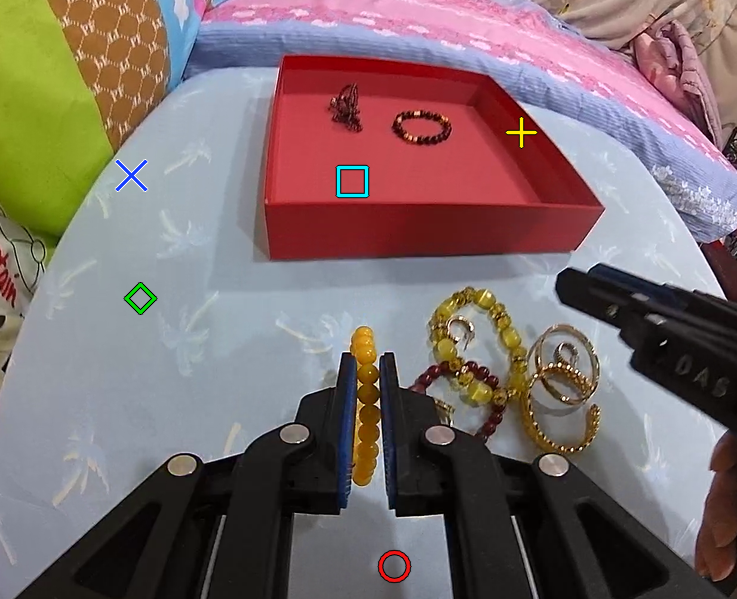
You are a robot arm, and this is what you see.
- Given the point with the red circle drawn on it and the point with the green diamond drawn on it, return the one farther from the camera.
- the point with the green diamond drawn on it
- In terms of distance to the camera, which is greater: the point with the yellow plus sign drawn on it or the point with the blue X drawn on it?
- the point with the yellow plus sign drawn on it
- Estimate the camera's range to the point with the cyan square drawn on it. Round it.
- 28cm
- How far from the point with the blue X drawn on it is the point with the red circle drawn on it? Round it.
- 33cm
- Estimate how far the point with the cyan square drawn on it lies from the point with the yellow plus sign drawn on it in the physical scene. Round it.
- 18cm
